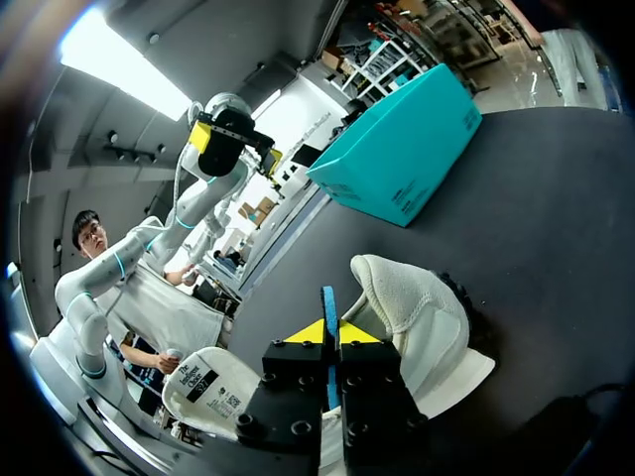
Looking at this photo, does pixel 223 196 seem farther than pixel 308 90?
No

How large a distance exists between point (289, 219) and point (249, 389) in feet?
3.90

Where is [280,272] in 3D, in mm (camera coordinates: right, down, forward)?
(-177, 94, 677)

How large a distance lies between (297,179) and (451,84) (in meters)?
1.76

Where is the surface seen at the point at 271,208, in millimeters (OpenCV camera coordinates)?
(-1331, -759, 4308)

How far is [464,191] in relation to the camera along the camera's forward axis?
23.6 centimetres

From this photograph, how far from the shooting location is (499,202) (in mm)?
178

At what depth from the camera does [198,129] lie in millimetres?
163

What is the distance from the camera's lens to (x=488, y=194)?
19.8 centimetres

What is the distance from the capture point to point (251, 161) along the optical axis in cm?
142.9

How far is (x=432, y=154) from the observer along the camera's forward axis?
0.899 feet

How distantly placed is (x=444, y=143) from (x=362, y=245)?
0.748 ft

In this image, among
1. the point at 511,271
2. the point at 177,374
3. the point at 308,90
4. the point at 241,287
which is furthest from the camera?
the point at 308,90

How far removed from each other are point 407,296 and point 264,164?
0.778 ft

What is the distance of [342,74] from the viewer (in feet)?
12.13

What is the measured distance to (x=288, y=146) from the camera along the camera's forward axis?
4.15m

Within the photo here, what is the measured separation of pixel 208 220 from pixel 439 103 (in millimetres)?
1605

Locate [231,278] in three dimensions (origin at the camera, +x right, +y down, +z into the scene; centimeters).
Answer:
(-107.9, 36.2, 201.1)

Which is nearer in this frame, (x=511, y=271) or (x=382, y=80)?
(x=511, y=271)

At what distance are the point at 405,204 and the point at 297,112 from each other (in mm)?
4790

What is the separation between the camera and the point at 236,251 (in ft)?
13.95

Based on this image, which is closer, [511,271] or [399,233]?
[511,271]

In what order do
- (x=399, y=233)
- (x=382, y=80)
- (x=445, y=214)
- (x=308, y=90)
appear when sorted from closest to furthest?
(x=445, y=214), (x=399, y=233), (x=382, y=80), (x=308, y=90)
